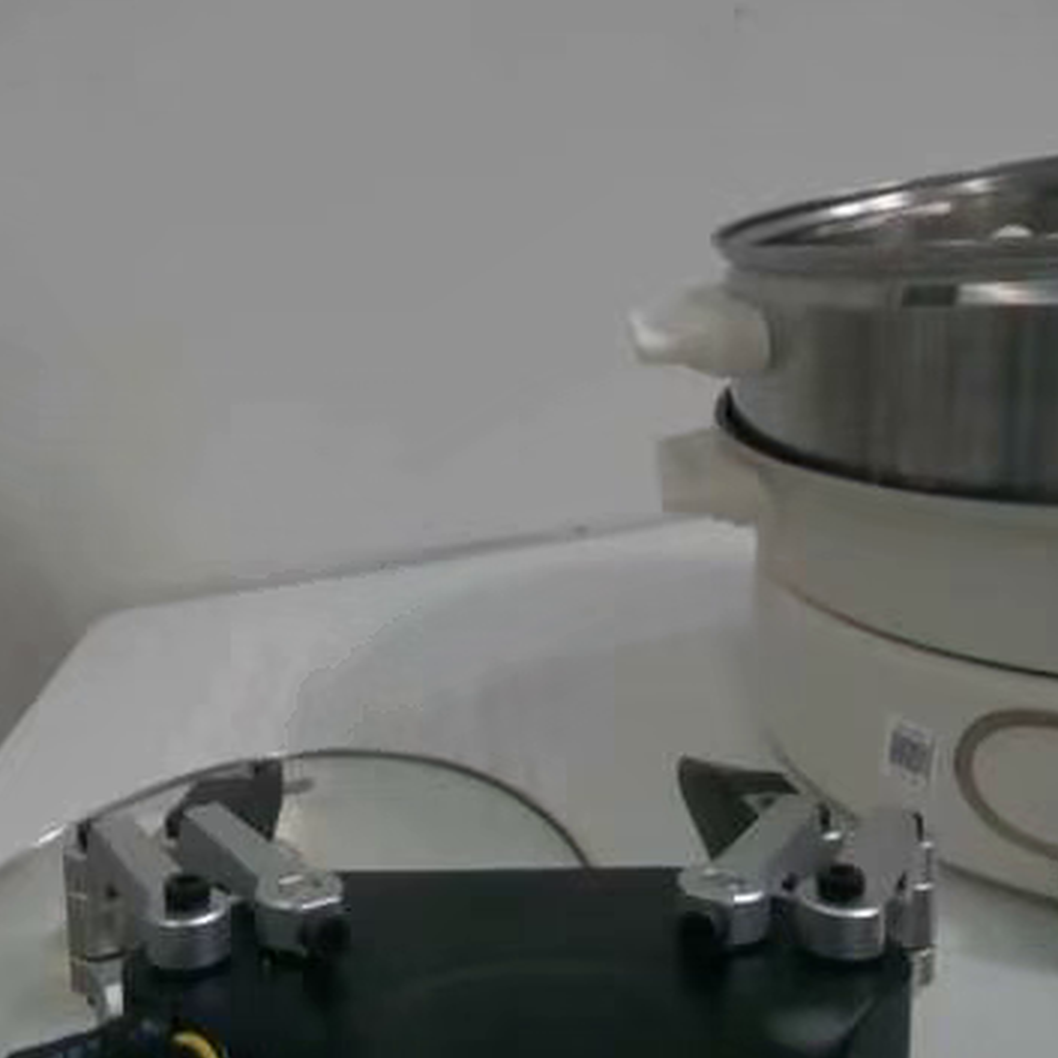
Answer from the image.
Prompt: Tell me the actual length of the handle at (699, 331). Give it in cm.
Response: 4.9

Prompt: distance camera the handle at (699, 331)
Give it in cm.
Response: 35.0

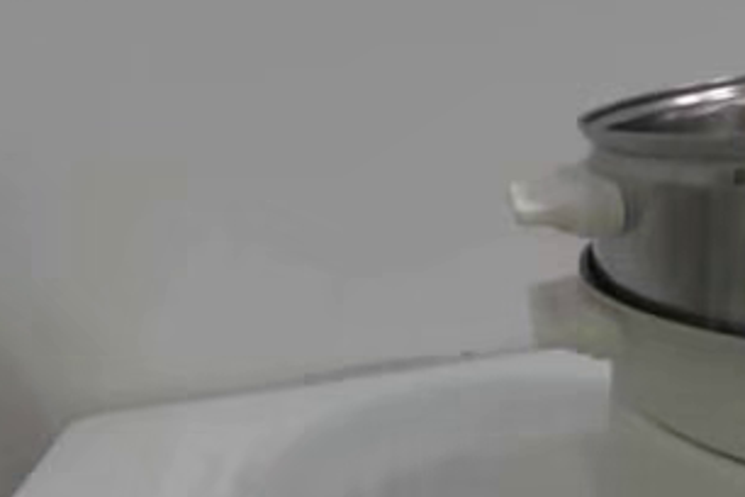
Prompt: distance camera the handle at (568, 200)
Give it in cm.
Response: 34.7

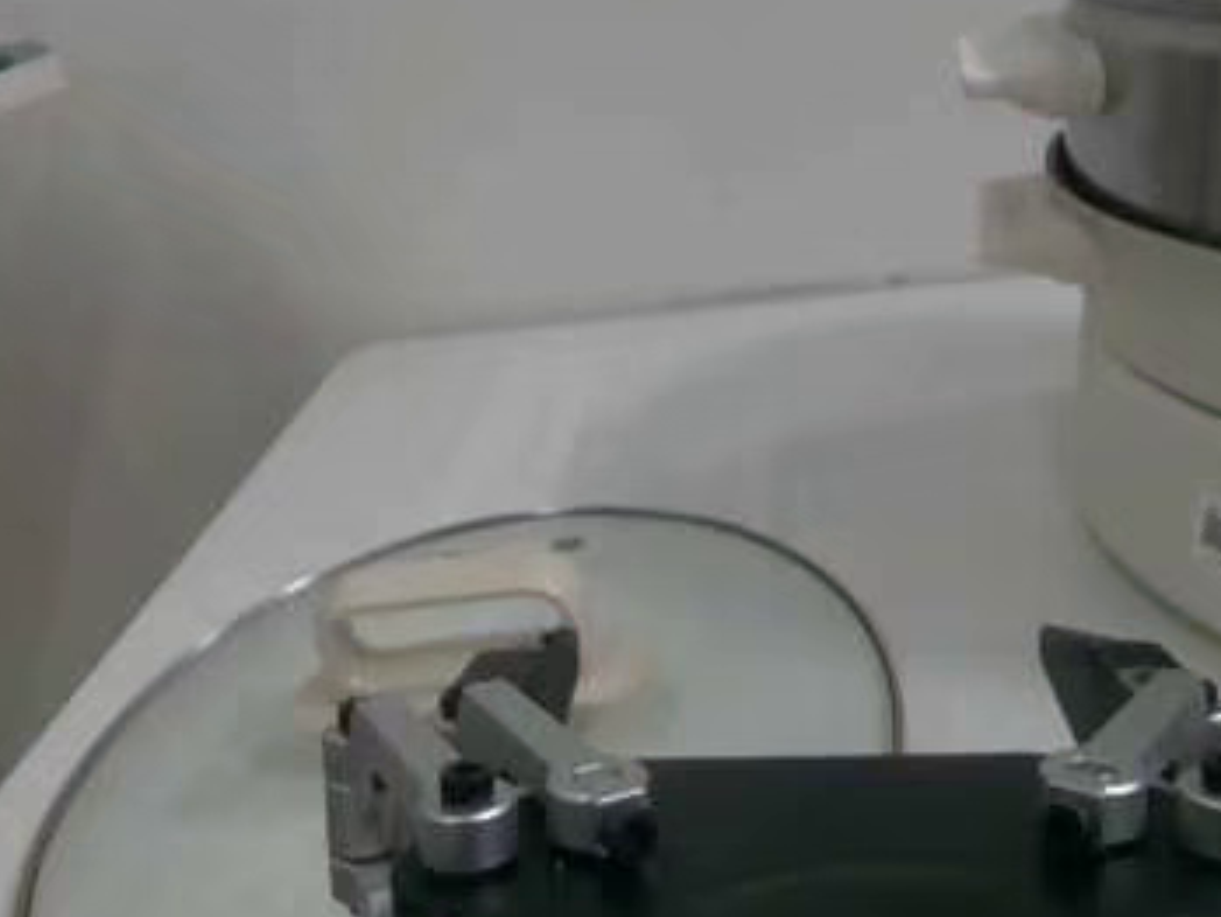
Prompt: distance camera the handle at (1033, 64)
Give it in cm.
Response: 37.0

